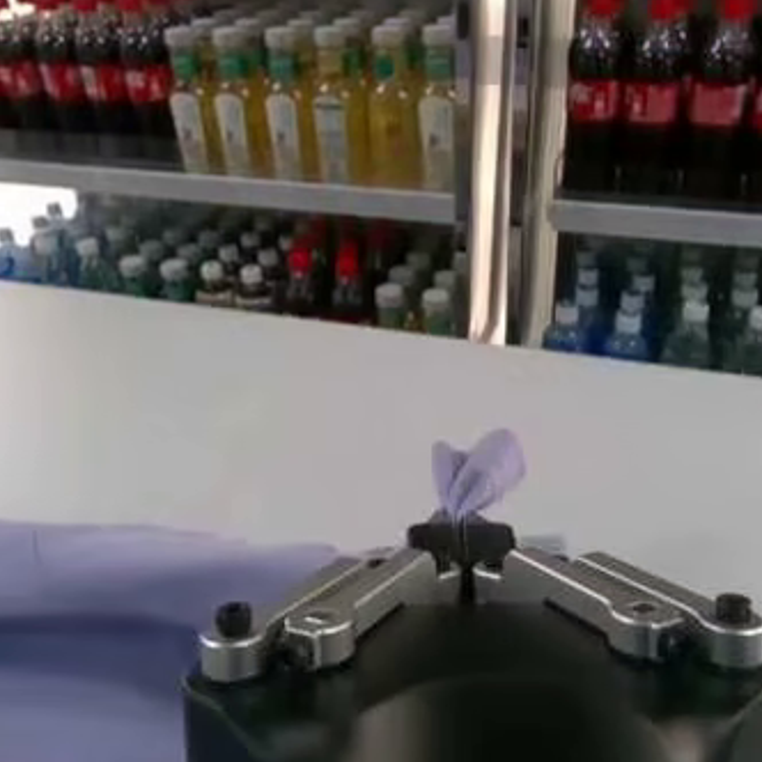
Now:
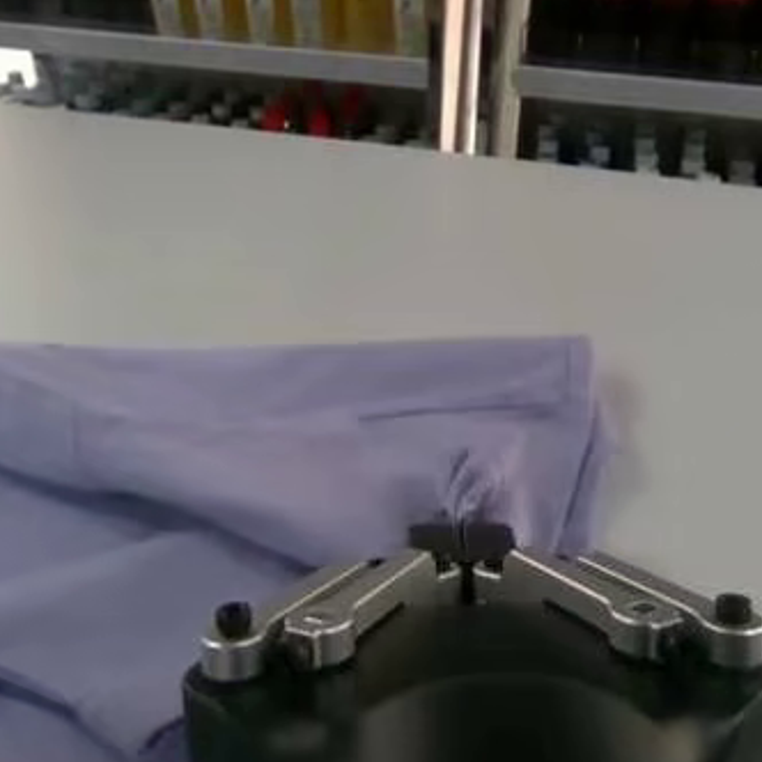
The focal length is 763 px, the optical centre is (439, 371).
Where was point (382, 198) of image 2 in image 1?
[381, 411]
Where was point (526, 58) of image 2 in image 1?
[562, 192]
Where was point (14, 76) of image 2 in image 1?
[53, 207]
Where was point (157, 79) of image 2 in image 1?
[188, 209]
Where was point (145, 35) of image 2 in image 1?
[177, 173]
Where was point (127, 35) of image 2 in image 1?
[160, 173]
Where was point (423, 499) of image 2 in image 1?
out of view
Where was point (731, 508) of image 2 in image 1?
out of view
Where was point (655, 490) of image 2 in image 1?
out of view
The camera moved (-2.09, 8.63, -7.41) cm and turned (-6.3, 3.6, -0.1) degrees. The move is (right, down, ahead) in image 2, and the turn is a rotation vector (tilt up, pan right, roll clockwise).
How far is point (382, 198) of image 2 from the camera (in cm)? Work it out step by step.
Match in image 1: (381, 411)
Lens distortion: small
Corrected for the turn = (381, 411) rotated by (6.3, -3.6, 0.1) degrees = (332, 327)
Parallax in y = 327 - 198 = 129 px
Pixels from centre = 327 - 371 = -44 px
Depth = (focal length · move down - pixels from centre · move ahead) / parallax = (763 · 8.63 - (-44) · (-7.41)) / 129 = (6584.69 - 326.04) / 129 = 6258.65 / 129 = 48.5 cm
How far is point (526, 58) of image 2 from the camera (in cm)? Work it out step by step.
Match in image 1: (562, 192)
Lens distortion: small
Corrected for the turn = (562, 192) rotated by (6.3, -3.6, 0.1) degrees = (517, 103)
Parallax in y = 103 - 58 = 45 px
Pixels from centre = 103 - 371 = -268 px
Depth = (focal length · move down - pixels from centre · move ahead) / parallax = (763 · 8.63 - (-268) · (-7.41)) / 45 = (6584.69 - 1985.88) / 45 = 4598.81 / 45 = 102.2 cm
